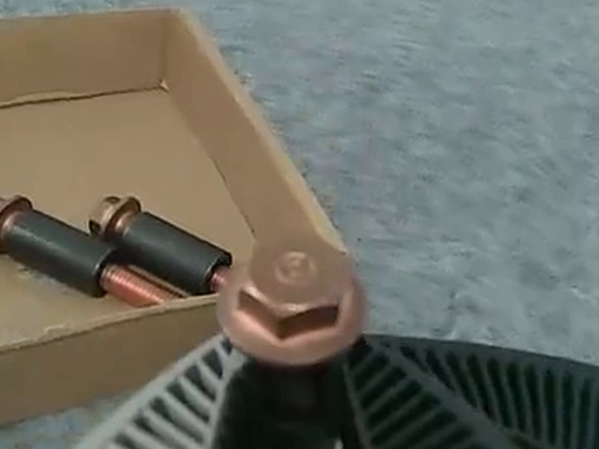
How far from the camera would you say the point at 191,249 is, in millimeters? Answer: 255 millimeters or so.
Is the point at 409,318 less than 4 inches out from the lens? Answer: no
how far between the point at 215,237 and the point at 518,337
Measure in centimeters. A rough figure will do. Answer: About 12 centimeters apart.
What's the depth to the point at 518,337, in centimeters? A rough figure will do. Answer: Close to 27 centimeters.
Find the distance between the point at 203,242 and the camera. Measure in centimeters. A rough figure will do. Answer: It's about 26 centimeters away.
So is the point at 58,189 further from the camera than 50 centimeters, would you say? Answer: no
